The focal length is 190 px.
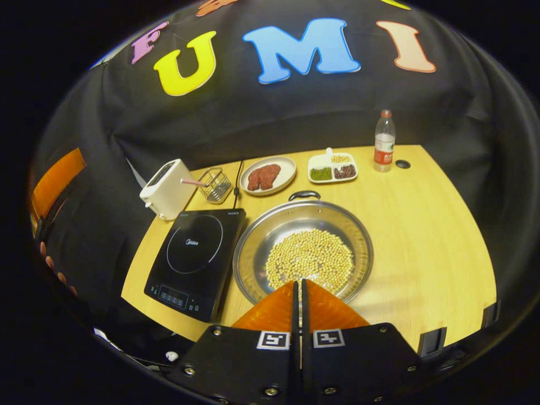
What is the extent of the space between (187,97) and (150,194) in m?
0.441

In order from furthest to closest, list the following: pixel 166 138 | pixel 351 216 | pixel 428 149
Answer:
pixel 166 138 > pixel 428 149 > pixel 351 216

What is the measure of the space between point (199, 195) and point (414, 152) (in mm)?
845

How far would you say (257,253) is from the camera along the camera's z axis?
14.31 inches

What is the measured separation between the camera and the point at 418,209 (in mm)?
351

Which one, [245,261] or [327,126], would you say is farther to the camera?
[327,126]

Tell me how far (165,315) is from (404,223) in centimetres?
66.3

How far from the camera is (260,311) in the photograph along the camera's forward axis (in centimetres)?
9.2

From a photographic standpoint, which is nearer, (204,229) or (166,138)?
(204,229)

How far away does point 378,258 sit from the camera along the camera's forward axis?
12.05 inches

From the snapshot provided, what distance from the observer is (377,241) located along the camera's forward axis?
33.5cm

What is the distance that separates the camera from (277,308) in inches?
3.71

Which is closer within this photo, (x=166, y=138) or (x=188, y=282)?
(x=188, y=282)

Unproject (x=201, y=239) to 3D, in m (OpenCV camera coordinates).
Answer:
(-0.172, 0.102, 0.415)

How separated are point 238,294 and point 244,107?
2.136 ft

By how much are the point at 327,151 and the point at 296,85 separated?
302 mm

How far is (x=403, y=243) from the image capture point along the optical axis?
0.307 m

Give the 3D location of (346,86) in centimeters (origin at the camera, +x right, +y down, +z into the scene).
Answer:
(22.8, -43.3, 42.8)

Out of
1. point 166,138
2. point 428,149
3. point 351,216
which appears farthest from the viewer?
point 166,138

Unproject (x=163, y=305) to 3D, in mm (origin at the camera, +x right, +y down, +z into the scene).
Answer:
(-300, 302, 340)

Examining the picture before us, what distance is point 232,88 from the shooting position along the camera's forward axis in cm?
50.7

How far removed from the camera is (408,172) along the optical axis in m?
0.446

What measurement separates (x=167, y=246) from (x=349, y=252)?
46.2 cm
